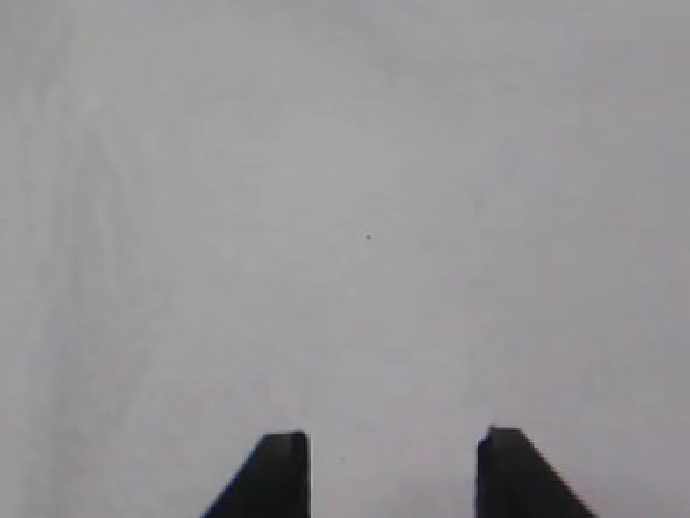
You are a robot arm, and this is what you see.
hey which is further back, pixel x=531, y=510 or pixel x=341, y=267 pixel x=341, y=267
hey which is further back, pixel x=366, y=299 or pixel x=534, y=34 pixel x=534, y=34
hey which is further back, pixel x=129, y=220 or pixel x=666, y=483 pixel x=129, y=220
How far away does pixel x=474, y=376 sit from the point where this was shot, in m? 0.268 m
